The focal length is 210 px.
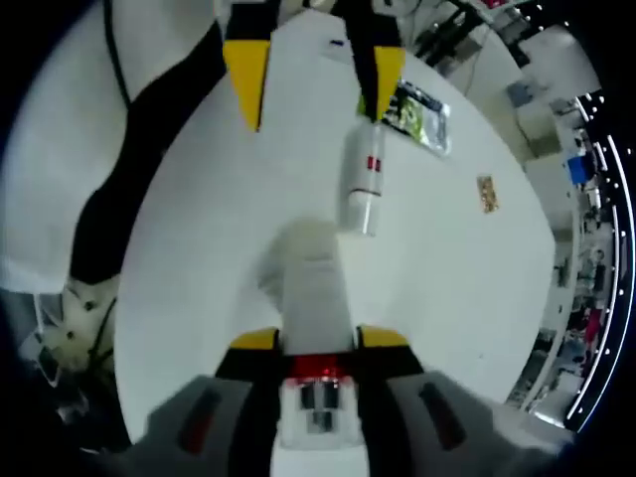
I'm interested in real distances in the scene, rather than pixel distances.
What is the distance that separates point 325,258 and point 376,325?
137 millimetres

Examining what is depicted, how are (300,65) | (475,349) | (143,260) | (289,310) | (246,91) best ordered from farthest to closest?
1. (475,349)
2. (300,65)
3. (143,260)
4. (289,310)
5. (246,91)

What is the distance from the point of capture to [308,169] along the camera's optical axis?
207 millimetres

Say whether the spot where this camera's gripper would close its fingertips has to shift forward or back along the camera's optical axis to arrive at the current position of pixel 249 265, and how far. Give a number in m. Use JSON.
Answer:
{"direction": "forward", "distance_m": 0.064}

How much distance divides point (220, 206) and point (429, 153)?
0.273 m

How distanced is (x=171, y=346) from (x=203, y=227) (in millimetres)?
144

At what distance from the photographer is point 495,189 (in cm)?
28.8

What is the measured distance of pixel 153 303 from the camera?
0.164 m

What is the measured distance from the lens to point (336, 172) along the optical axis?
21.3 centimetres

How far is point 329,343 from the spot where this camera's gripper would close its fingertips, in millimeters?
39

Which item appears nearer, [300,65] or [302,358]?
[302,358]

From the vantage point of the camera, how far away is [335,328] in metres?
0.097

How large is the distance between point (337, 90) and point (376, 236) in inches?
7.44

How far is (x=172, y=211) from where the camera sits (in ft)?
0.570

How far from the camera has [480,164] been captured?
278 mm

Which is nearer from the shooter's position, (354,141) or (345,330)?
(345,330)

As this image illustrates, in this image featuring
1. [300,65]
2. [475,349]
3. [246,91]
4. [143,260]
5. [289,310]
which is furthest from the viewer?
[475,349]

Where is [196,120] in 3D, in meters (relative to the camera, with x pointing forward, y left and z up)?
(0.179, 0.139, 0.131)

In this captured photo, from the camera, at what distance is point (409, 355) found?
0.239 ft

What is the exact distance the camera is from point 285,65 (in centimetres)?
20.3

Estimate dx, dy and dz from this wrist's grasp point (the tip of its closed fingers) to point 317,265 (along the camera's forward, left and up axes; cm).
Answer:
(0.1, 1.2, 3.7)

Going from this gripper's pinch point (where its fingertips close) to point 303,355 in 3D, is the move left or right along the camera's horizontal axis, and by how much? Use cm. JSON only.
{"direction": "left", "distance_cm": 1.9}

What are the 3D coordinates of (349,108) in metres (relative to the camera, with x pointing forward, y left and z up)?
(0.220, -0.037, 0.157)

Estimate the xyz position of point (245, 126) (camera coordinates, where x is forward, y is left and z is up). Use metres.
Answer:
(0.193, 0.079, 0.118)

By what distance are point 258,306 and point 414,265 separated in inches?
7.23

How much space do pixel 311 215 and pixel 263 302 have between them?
0.099 m

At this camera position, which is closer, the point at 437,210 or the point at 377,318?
the point at 377,318
